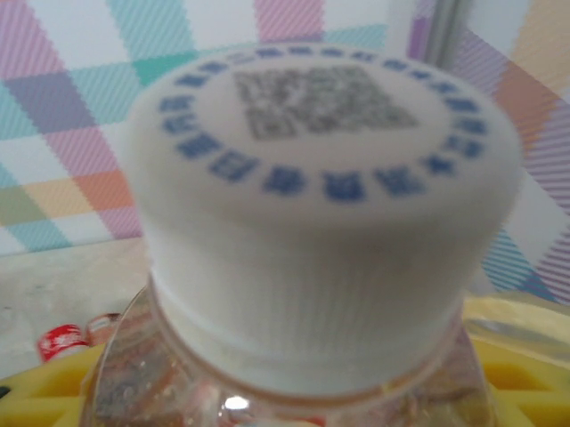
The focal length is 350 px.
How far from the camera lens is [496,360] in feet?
0.276

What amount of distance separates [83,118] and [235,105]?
0.550m

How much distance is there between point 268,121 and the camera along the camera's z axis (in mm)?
61

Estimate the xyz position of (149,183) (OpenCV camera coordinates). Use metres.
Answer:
(-0.020, -0.005, 0.053)

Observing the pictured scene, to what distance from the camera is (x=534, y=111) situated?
370 mm

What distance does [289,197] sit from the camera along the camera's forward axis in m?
0.049

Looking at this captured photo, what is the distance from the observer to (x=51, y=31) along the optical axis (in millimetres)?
428

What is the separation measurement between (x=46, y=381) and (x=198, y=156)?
62mm

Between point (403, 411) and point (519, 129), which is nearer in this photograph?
point (403, 411)

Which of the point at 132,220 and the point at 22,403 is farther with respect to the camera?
the point at 132,220

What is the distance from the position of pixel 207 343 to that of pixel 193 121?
0.039 m

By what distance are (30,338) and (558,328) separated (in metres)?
0.711

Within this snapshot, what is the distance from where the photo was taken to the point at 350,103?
6.5cm

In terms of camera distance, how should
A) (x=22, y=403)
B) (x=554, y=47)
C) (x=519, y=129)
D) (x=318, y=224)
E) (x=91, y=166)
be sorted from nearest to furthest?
(x=318, y=224) → (x=22, y=403) → (x=554, y=47) → (x=519, y=129) → (x=91, y=166)

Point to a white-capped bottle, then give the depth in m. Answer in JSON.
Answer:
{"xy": [321, 213], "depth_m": 0.047}

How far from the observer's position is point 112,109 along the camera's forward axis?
0.515 m

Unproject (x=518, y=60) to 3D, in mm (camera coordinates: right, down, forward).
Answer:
(261, -169, 380)

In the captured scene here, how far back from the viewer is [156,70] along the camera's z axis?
481 millimetres
